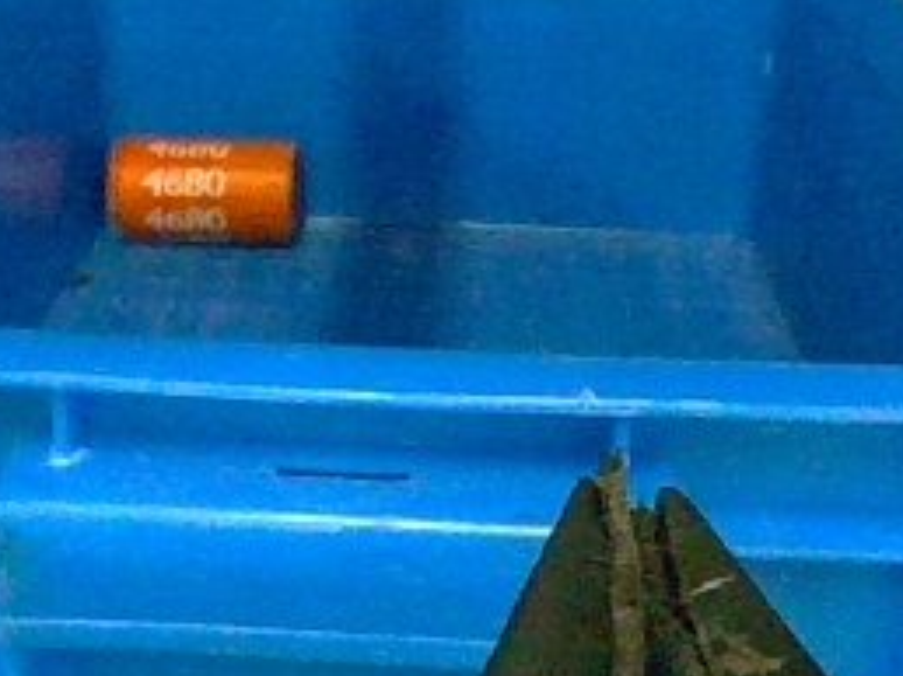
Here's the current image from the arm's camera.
How much is the width of the orange cap near column 176, row 190?
About 4.5 cm.
The orange cap near column 176, row 190, length end to end?
About 7.9 cm.
Depth estimate for the orange cap near column 176, row 190, please.
About 58.9 cm.
